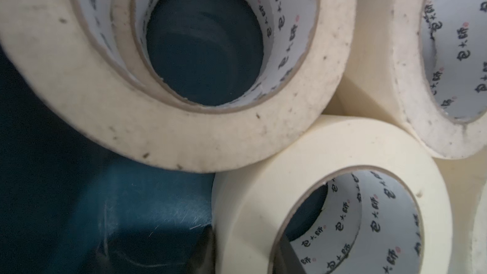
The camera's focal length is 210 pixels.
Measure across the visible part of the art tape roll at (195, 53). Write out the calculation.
Physical size ≈ 10.7 cm
Edge pixels: (6, 53), (348, 53)
Size in the image = 348 - 6 = 342 px
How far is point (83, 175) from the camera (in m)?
0.118
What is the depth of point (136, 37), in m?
0.093
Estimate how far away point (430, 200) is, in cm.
9.7
